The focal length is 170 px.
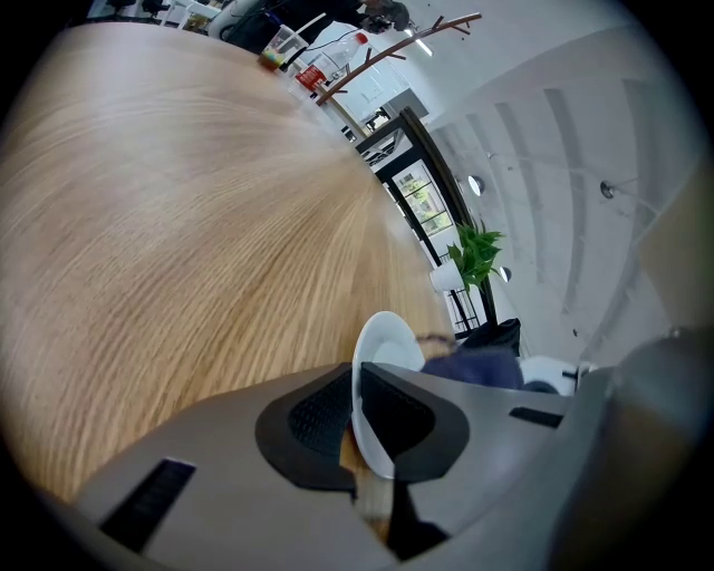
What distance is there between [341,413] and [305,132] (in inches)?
14.15

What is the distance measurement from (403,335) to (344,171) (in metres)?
0.292

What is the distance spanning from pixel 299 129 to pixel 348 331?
0.299 meters

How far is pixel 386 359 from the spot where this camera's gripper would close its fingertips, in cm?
4.7

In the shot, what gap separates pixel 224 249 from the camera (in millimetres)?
75

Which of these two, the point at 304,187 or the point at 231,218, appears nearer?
the point at 231,218

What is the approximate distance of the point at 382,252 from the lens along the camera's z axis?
262 millimetres

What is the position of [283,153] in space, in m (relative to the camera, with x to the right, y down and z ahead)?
(-0.079, -0.141, 0.148)

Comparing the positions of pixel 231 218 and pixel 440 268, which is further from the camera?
pixel 440 268

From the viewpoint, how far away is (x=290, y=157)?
0.156 metres

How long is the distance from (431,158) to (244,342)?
0.805m

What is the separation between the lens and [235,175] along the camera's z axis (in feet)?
0.302

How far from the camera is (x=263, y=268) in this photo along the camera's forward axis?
9.2cm

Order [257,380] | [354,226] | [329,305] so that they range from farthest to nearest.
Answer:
1. [354,226]
2. [329,305]
3. [257,380]

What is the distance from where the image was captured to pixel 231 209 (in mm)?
84

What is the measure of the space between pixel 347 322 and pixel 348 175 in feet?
0.924

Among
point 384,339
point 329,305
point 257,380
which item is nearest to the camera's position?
point 257,380

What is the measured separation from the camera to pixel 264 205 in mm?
107

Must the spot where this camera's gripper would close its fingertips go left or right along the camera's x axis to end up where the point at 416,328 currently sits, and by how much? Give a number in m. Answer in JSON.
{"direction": "right", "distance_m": 0.090}

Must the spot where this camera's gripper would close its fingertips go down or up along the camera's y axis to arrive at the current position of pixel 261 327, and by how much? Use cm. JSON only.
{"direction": "up", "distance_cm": 3.0}

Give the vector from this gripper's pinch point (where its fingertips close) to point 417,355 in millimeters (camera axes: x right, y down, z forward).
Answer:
(61, 28, 65)

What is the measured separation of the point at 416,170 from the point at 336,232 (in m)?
6.268

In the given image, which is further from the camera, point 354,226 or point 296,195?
point 354,226

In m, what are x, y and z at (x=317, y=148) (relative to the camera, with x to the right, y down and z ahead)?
(-0.063, -0.215, 0.225)

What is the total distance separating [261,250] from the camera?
9.4cm

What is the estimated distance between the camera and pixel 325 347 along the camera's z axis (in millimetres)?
107

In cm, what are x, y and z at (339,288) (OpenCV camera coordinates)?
(-1.4, 0.5, 14.3)
